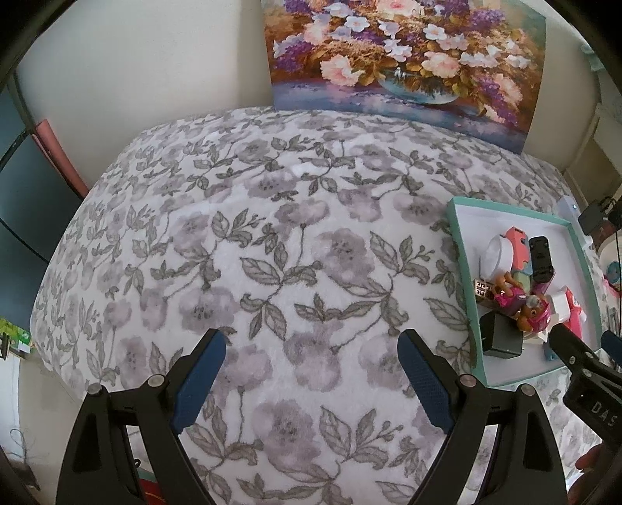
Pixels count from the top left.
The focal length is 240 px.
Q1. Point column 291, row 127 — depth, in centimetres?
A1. 40.7 cm

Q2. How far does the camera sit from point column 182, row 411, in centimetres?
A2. 6.1 cm

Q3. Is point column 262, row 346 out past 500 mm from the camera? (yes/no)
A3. No

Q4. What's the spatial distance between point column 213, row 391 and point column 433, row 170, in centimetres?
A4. 42.3 cm

